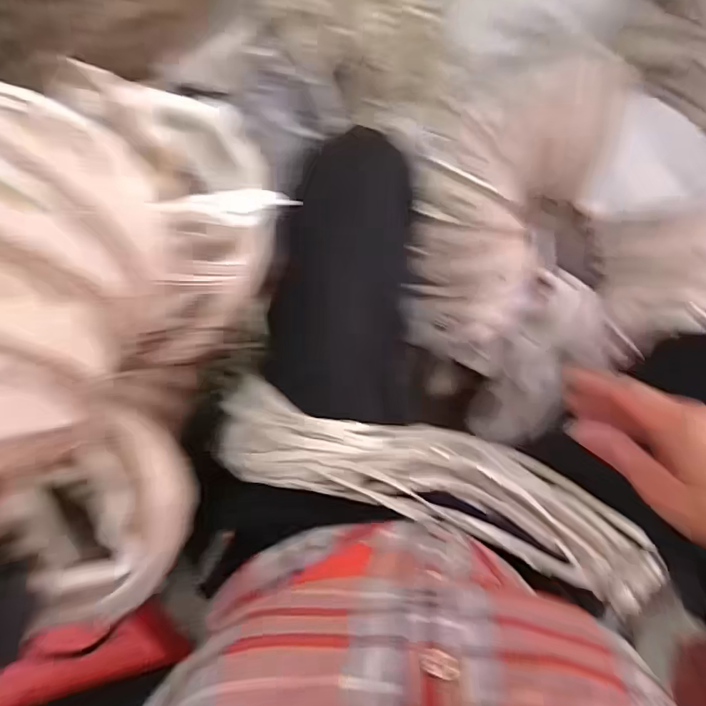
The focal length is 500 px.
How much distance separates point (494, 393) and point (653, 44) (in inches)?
20.73

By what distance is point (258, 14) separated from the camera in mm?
626

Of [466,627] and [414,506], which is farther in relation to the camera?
[414,506]

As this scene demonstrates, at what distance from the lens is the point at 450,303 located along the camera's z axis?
23.00 inches

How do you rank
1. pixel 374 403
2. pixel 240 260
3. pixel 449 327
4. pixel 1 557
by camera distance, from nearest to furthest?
pixel 1 557
pixel 240 260
pixel 374 403
pixel 449 327

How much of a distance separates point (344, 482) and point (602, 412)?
7.89 inches

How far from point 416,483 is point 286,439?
0.11 m

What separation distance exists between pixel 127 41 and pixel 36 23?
0.299 ft

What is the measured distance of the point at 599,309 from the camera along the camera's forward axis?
615 mm

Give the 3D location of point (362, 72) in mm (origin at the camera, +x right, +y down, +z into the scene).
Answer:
(14, -395, 705)

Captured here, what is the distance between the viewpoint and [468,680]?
0.21 m

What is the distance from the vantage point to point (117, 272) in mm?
241

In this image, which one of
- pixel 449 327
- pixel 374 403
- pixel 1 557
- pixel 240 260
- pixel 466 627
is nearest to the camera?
pixel 466 627

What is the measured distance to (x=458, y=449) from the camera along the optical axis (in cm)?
47.0

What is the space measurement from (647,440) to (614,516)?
0.578 feet

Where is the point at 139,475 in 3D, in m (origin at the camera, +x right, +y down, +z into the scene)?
(-0.129, 0.074, 0.303)

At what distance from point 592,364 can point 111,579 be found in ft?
1.73

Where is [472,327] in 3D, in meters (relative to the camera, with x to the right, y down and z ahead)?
(0.140, -0.030, 0.587)

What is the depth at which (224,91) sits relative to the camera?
60.2 cm

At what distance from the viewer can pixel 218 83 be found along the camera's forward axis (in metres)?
0.59

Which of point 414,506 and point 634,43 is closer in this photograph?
point 414,506

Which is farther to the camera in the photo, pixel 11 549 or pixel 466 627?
pixel 11 549

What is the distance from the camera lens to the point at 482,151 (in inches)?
22.51
